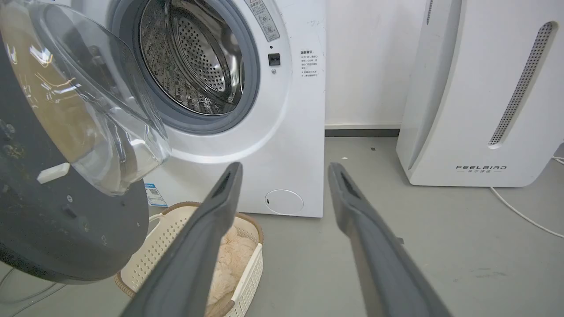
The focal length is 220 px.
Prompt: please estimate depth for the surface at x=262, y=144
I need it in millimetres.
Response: about 523 mm

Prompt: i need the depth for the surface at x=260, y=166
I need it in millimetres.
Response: about 564 mm

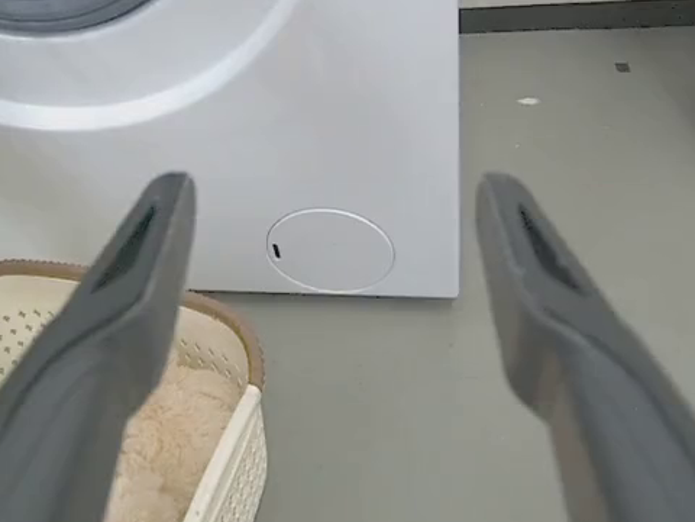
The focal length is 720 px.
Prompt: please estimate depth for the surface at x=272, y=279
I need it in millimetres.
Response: about 673 mm

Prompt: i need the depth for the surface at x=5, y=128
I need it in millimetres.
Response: about 565 mm

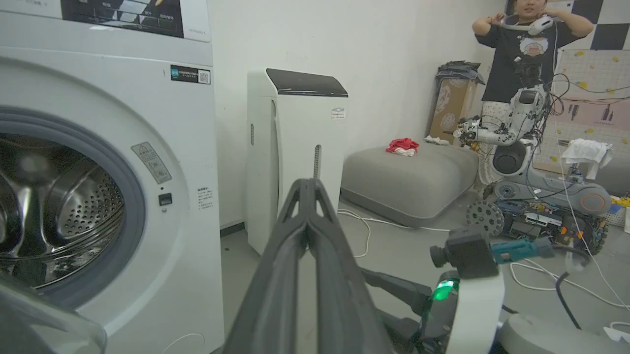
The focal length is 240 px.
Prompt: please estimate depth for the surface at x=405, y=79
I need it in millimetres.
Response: about 1770 mm

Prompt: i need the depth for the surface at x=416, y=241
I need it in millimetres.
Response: about 1192 mm

